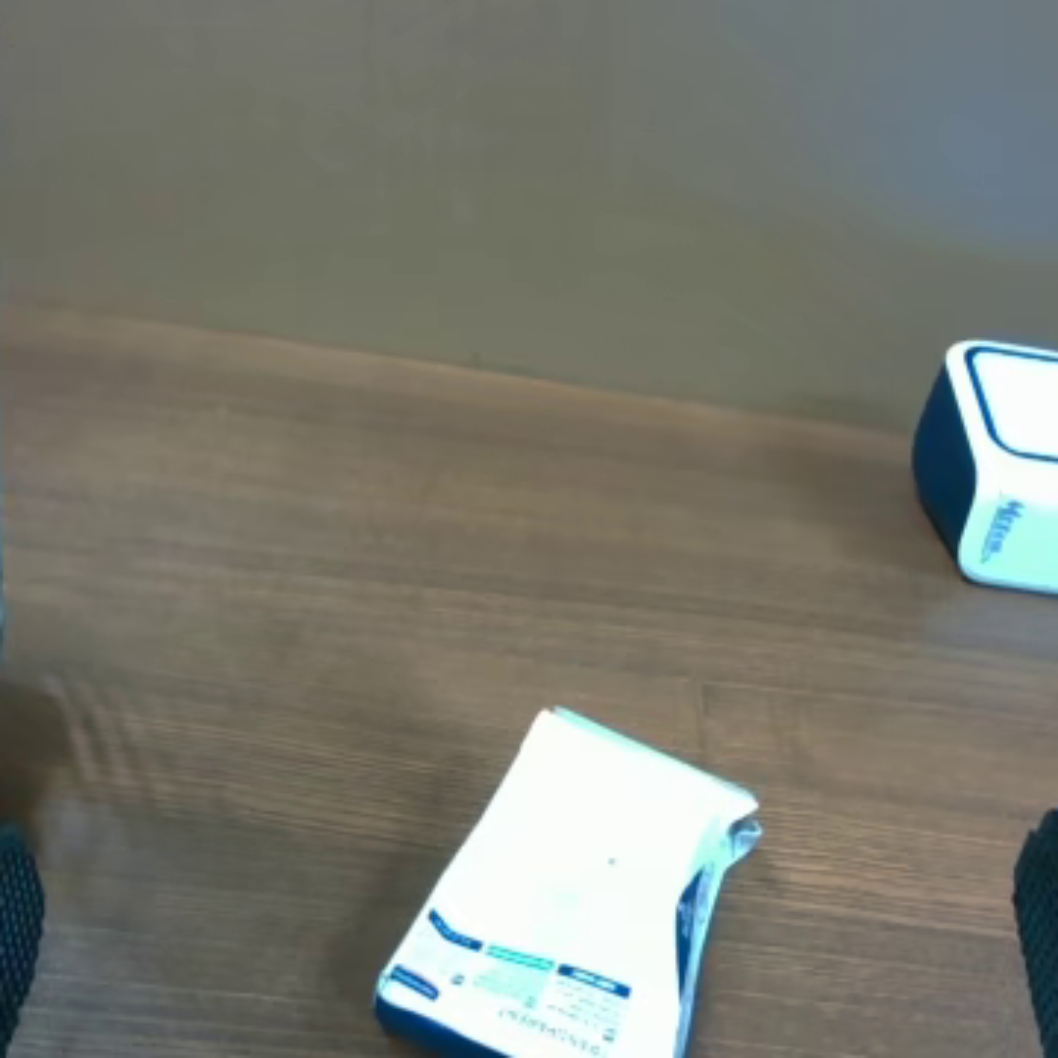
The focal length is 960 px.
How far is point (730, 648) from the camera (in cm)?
41.0
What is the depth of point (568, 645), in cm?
39.8
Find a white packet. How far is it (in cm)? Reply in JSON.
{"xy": [548, 956], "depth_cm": 25.0}
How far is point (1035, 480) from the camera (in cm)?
45.5
